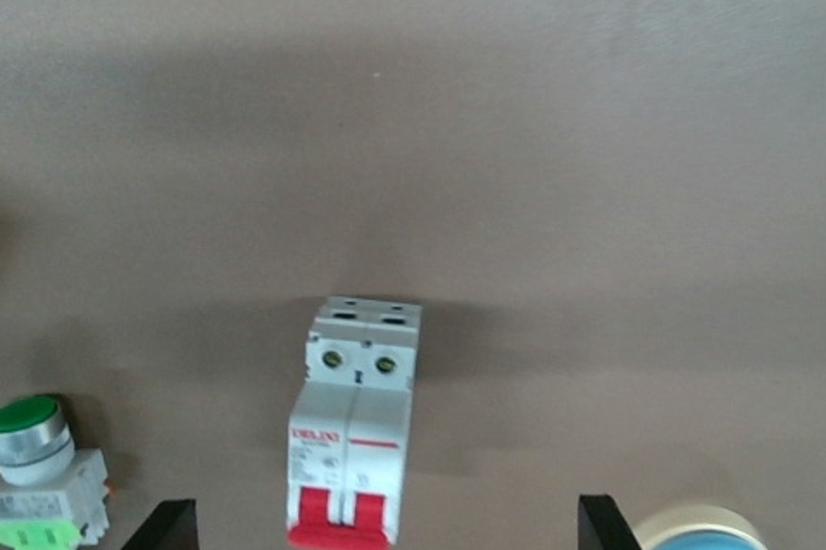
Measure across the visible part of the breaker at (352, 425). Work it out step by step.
True size ≈ 3.7 cm
Endpoints: (290, 419), (408, 432)
Size in pixels = √((408 − 290)² + (432 − 419)²) = 119 px
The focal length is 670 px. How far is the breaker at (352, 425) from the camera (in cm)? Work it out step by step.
Distance = focal length × true size ÷ size in pixels = 670 × 3.7 ÷ 119 = 20.8 cm
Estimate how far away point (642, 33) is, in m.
0.223
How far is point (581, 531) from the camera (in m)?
0.144
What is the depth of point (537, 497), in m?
0.287
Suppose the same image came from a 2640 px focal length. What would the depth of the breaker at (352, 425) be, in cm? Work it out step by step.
Distance = focal length × true size ÷ size in pixels = 2640 × 3.7 ÷ 119 = 82.1 cm
